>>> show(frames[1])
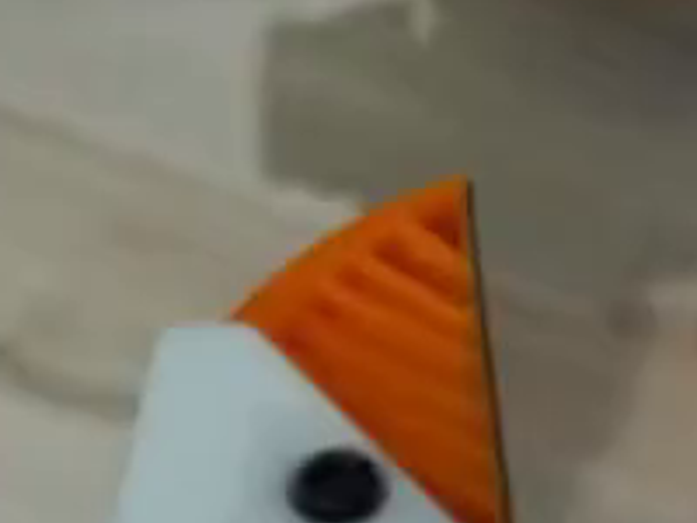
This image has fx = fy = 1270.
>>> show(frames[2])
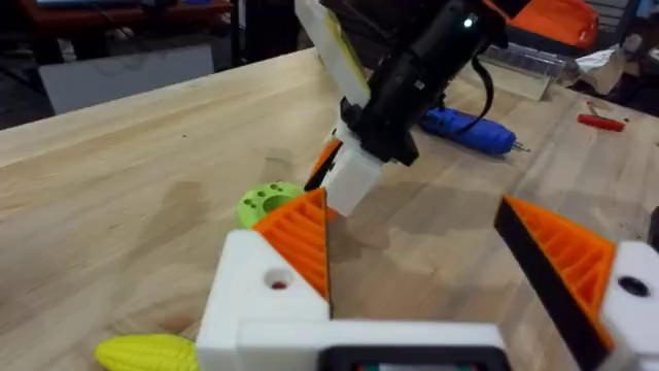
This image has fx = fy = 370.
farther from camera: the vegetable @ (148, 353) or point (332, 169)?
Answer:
point (332, 169)
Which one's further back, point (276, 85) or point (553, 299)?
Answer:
point (276, 85)
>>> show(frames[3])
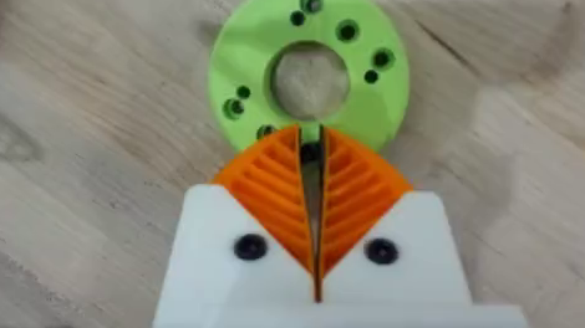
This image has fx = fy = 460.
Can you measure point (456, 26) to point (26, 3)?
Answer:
about 8.4in
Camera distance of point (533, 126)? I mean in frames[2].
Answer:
about 26.8in
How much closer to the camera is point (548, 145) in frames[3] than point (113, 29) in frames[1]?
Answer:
6.8in
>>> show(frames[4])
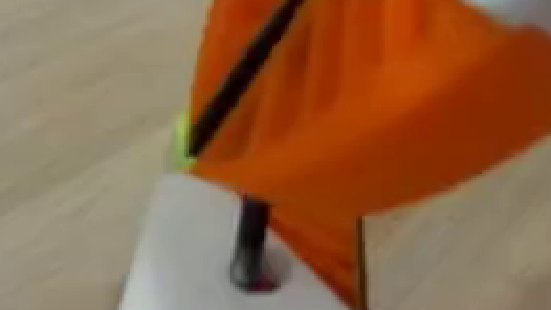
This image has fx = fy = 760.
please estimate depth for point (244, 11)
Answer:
about 5.8in
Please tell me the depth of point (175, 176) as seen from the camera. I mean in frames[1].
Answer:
about 15.6in
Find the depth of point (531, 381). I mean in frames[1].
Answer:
about 16.4in
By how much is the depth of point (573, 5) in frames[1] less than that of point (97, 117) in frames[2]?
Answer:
6.1in
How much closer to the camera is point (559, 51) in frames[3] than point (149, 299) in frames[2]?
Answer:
4.5in
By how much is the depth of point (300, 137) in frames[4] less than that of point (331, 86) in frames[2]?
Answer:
23.8in
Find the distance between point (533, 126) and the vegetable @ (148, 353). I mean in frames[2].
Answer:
about 27.2in
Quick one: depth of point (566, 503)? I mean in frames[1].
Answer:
about 16.8in
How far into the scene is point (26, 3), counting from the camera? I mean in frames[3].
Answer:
about 9.1in
